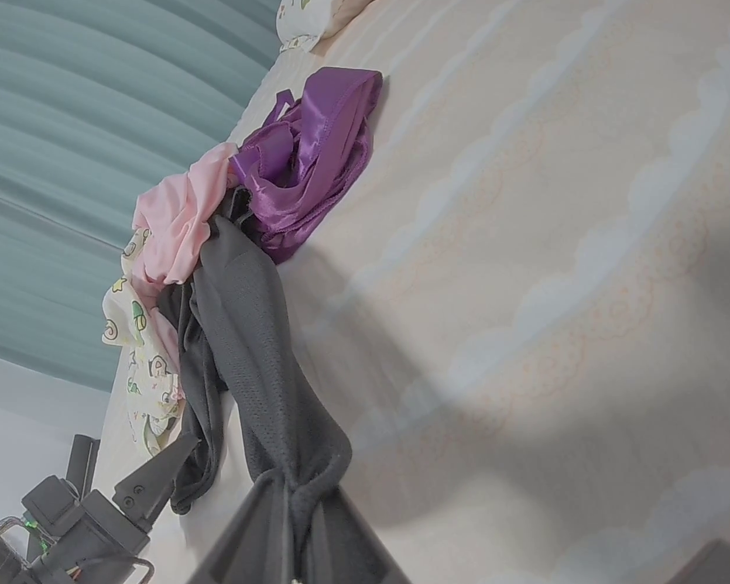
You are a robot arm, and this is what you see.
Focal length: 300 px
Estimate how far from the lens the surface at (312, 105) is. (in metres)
Approximately 0.208 metres.
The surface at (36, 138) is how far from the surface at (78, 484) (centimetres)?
About 243.3 centimetres apart.
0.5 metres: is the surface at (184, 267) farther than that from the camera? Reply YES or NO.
NO.
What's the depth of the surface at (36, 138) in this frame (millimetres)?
I'd estimate 800 millimetres.
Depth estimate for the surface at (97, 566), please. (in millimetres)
Estimated at 92 millimetres.
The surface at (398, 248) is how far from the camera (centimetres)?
The depth is 16.3 centimetres.
